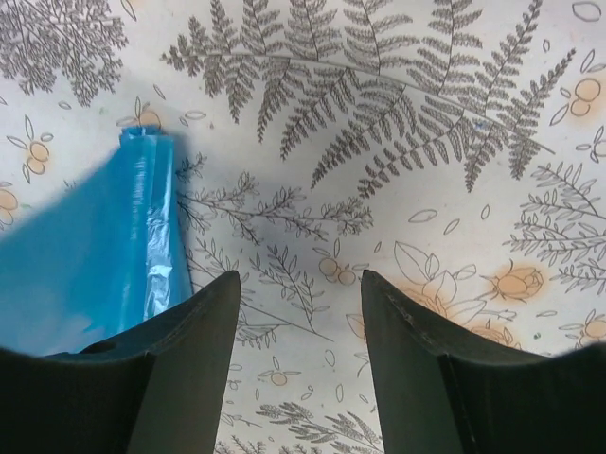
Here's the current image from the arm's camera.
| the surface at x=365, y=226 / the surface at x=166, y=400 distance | 5 inches |
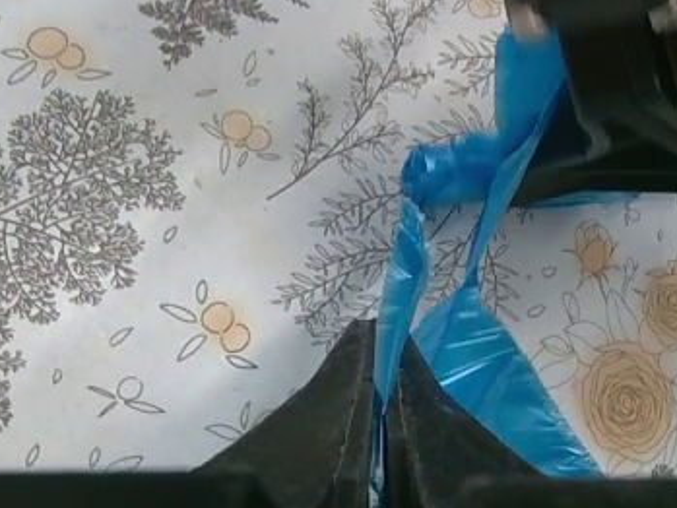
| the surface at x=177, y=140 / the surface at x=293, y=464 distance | 7 inches |
